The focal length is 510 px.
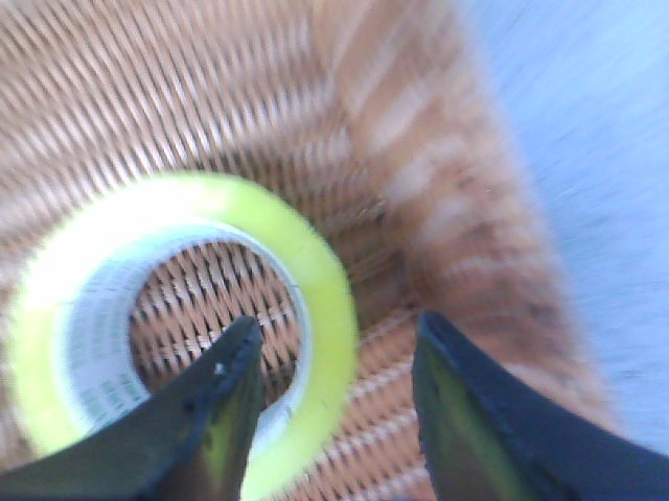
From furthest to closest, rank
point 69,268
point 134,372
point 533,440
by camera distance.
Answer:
point 134,372, point 69,268, point 533,440

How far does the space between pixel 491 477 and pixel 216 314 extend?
17.6 centimetres

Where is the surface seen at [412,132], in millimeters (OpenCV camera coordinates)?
(29, -37, 197)

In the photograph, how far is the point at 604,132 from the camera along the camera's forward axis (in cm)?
23.9

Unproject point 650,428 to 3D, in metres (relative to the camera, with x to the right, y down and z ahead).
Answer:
(0.142, 0.089, 0.234)

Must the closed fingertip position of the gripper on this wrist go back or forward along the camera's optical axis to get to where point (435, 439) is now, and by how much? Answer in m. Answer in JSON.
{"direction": "back", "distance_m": 0.020}

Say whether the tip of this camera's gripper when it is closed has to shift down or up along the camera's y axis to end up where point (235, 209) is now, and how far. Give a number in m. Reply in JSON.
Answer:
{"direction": "up", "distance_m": 0.040}

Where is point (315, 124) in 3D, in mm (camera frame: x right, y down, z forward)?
(-9, -47, 231)

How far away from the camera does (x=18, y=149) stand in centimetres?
23.1

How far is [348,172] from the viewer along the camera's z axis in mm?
230

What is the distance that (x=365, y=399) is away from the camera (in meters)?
0.23

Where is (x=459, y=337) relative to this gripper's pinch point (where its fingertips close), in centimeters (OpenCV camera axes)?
(2.4, -1.2, -1.8)

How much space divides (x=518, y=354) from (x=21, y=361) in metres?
0.17

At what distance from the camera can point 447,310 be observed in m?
0.21

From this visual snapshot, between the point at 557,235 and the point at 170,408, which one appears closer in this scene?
the point at 170,408

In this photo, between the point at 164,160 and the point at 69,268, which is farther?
the point at 164,160

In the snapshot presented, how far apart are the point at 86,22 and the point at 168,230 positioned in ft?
0.38

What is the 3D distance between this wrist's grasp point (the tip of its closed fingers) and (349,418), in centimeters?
11.8

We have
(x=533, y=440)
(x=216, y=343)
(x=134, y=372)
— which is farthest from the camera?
(x=134, y=372)

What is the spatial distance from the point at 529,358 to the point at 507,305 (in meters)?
0.02

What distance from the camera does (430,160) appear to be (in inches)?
7.60

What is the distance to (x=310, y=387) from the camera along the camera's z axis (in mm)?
174

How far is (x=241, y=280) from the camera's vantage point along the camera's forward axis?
0.747 feet

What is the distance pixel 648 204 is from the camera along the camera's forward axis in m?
0.24

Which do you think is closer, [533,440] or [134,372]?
[533,440]

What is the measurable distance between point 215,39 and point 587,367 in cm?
19.9

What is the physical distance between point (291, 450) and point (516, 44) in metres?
0.20
